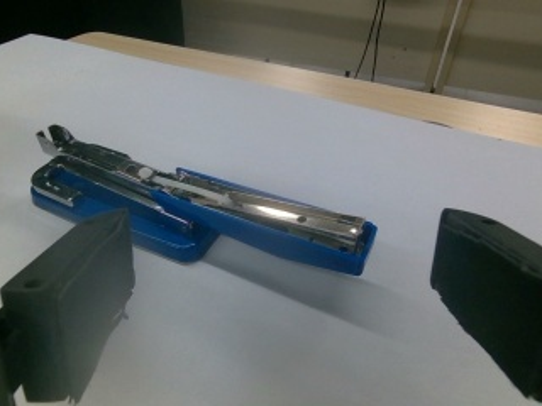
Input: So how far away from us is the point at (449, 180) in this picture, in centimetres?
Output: approximately 24.9 cm
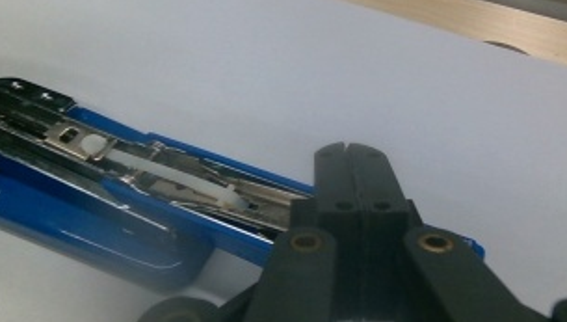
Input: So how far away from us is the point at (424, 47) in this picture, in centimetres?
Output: approximately 23.4 cm
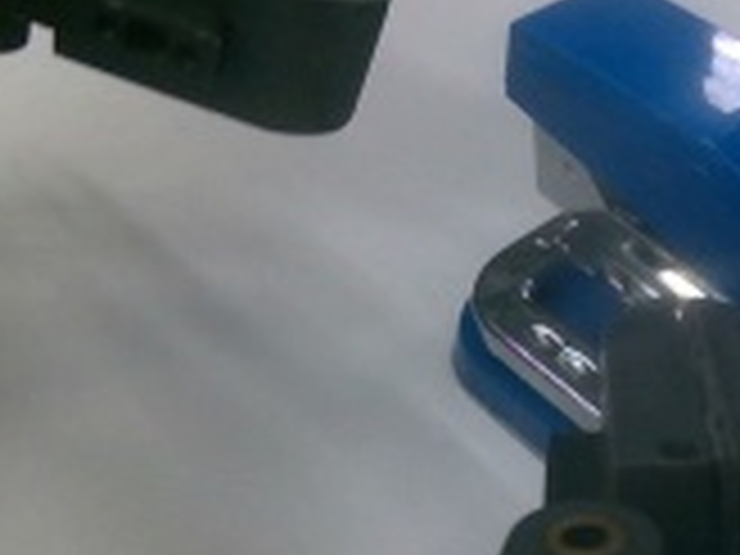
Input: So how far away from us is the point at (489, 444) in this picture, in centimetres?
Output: approximately 16.0 cm
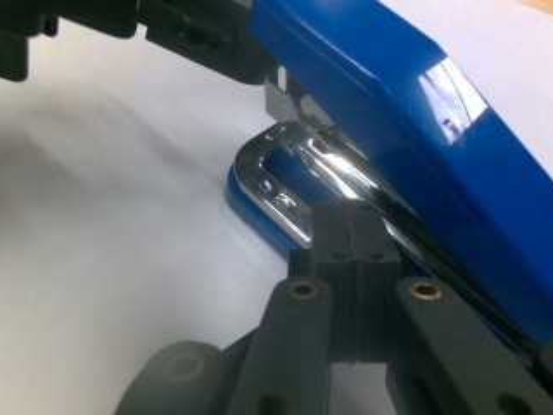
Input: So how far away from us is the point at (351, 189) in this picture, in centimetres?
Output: approximately 10.2 cm
